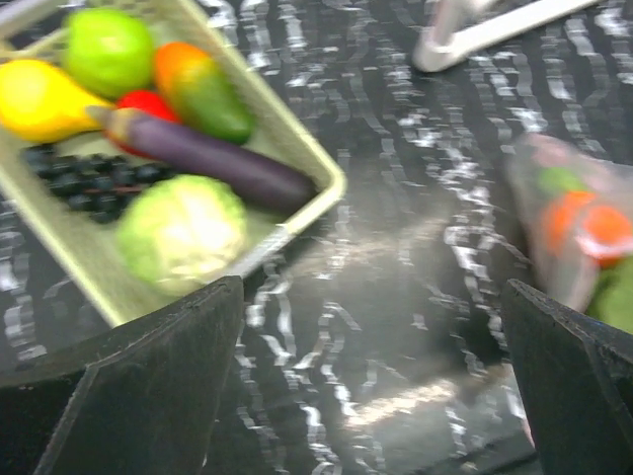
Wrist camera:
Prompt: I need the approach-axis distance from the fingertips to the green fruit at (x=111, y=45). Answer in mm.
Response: 279 millimeters

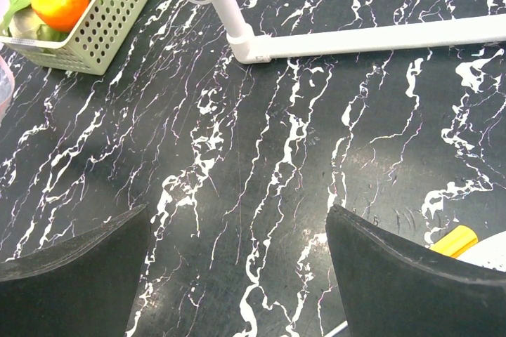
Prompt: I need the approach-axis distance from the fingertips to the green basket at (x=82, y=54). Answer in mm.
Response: 358 millimeters

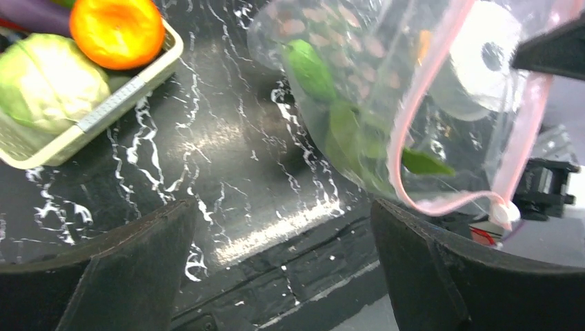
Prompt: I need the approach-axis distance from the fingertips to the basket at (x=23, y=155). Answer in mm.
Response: 115 millimeters

